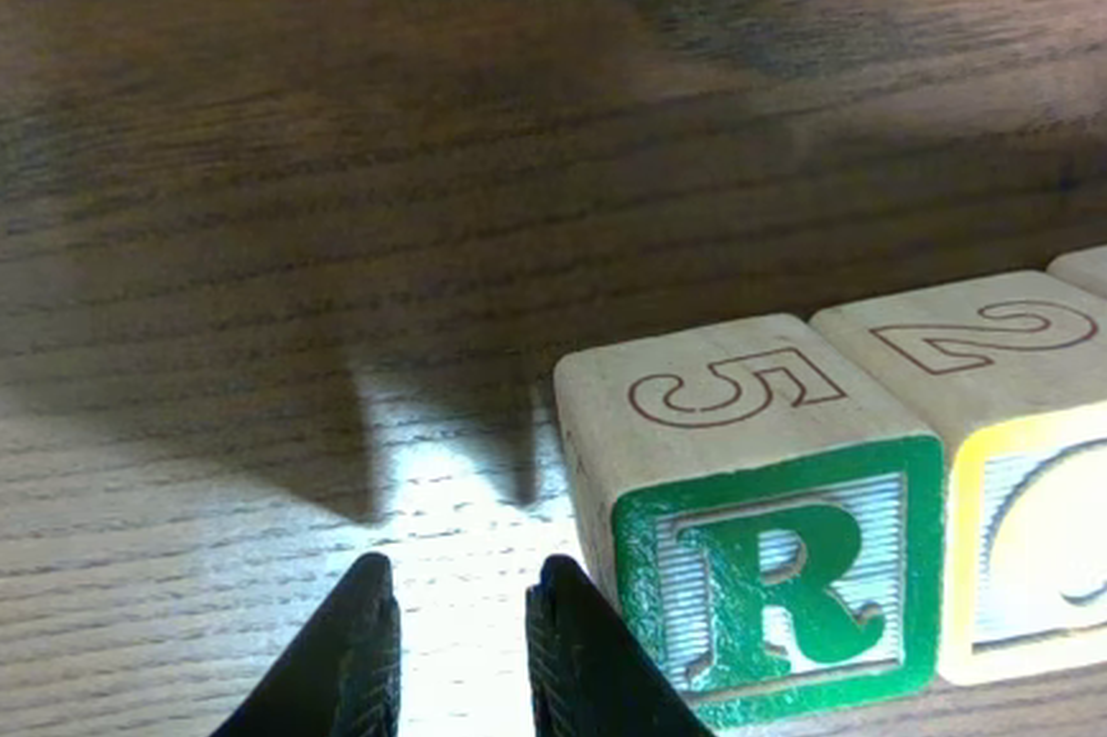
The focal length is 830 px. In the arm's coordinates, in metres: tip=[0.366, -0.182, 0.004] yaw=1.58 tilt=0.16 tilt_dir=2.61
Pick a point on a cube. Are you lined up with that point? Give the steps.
Cube: at (751, 462)
Going straight down, the gripper lands at: (444, 540)
Gap right in the picture ≈ 0.025 m
Gap up in the picture ≈ 0.026 m
Picture right, in the arm's axes = (cos(yaw), sin(yaw)) = (cos(1.58), sin(1.58)) = (-0.009, 1.000)
Picture up, in the arm's axes = (-sin(yaw), cos(yaw)) = (-1.000, -0.009)
Move = gap right × picture right + gap up × picture up = 0.025 × (-0.009, 1.000) + 0.026 × (-1.000, -0.009) = (-0.026, 0.025) m
Target = tip + move = (0.366, -0.182) + (-0.026, 0.025) = (0.340, -0.157) m
Length of the move = √((-0.026)² + 0.025²) = 0.036 m
Lined up (within 0.02 m)? 0.036 ≥ 0.02, so no
